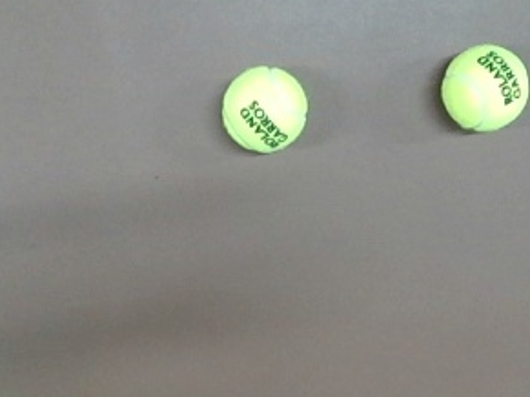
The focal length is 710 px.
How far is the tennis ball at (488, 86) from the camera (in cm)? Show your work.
Physical size ≈ 6.6 cm
Edge pixels: (447, 107), (525, 68)
Size in the image = sqrt((525 - 447)^2 + (107 - 68)^2) = 87 px
Depth = focal length * physical size / size in the image = 710 * 6.6 / 87 = 53.9 cm
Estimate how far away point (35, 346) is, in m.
0.66
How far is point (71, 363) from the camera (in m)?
0.66
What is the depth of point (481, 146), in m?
0.62
